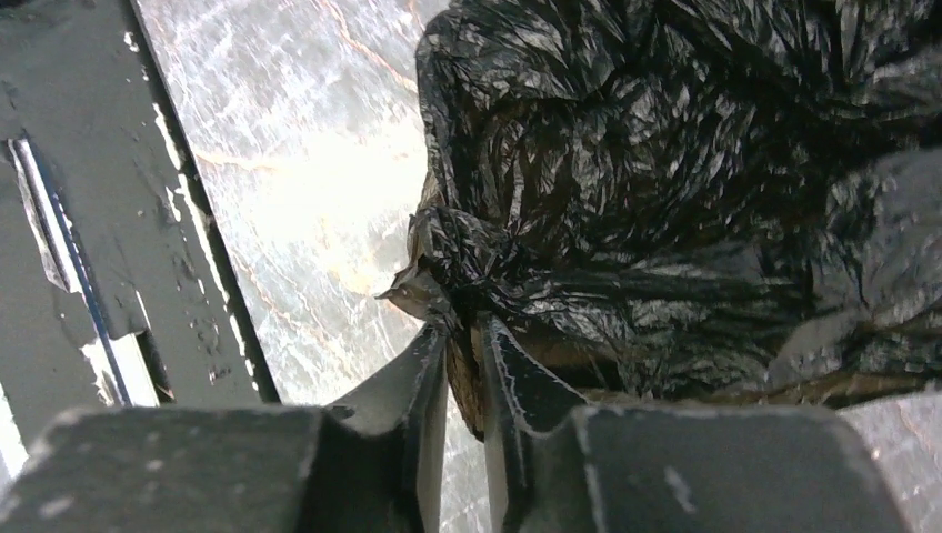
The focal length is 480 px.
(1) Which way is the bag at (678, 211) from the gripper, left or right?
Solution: right
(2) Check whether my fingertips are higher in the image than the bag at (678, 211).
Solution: no
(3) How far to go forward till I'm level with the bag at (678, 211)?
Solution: ~2.0 in
